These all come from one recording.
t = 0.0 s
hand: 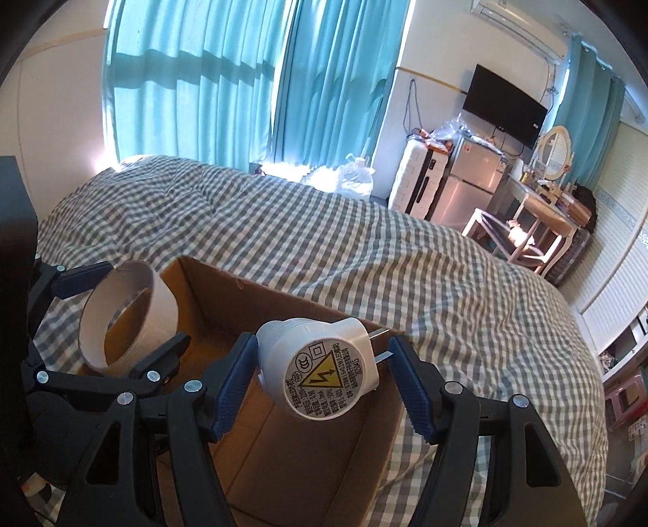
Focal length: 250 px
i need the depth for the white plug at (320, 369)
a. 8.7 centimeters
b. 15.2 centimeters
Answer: a.
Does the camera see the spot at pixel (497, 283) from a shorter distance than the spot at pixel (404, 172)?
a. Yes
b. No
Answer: a.
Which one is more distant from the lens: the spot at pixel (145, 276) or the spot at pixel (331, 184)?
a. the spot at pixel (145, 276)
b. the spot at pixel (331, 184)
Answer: b.
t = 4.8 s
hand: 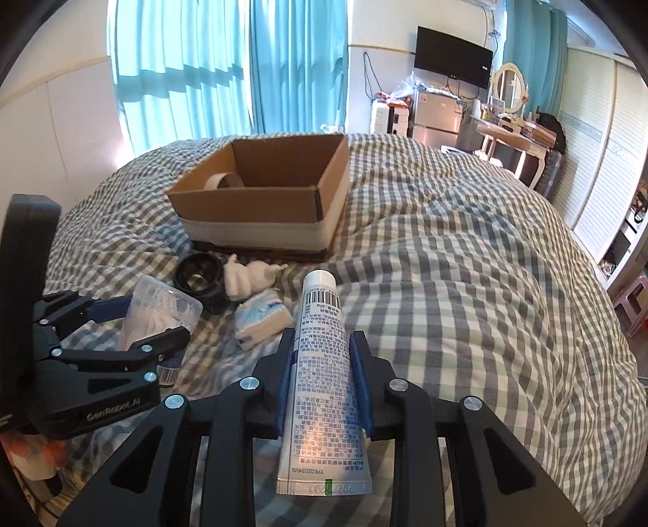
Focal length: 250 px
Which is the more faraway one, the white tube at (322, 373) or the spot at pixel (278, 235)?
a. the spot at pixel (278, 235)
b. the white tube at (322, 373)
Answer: a.
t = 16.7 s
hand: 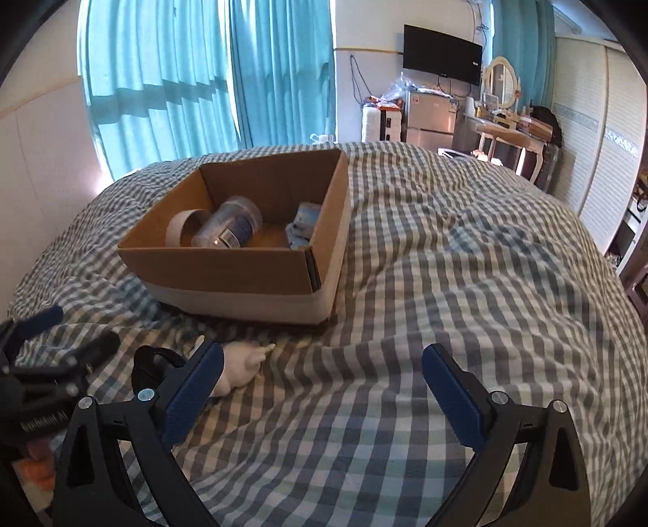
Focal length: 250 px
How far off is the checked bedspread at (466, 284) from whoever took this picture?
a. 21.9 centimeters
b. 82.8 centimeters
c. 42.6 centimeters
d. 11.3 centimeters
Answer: a.
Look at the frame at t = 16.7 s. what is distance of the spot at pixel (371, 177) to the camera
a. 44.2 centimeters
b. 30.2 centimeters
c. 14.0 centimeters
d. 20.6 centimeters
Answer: a.
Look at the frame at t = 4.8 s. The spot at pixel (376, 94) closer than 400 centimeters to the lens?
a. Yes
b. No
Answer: a.
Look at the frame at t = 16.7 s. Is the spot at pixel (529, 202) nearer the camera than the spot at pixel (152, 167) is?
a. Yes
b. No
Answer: a.
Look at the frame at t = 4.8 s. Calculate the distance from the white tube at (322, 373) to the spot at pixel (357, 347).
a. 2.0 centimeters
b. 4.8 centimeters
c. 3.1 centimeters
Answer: a.
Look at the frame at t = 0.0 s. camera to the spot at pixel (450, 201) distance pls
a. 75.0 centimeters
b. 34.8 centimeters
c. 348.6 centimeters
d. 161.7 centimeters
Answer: d.
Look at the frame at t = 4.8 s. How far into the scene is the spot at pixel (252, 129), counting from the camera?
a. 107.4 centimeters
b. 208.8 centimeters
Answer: b.
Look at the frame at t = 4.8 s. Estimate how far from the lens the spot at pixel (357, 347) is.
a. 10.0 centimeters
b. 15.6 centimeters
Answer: a.
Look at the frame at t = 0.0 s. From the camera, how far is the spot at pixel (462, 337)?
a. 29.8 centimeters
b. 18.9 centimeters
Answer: a.
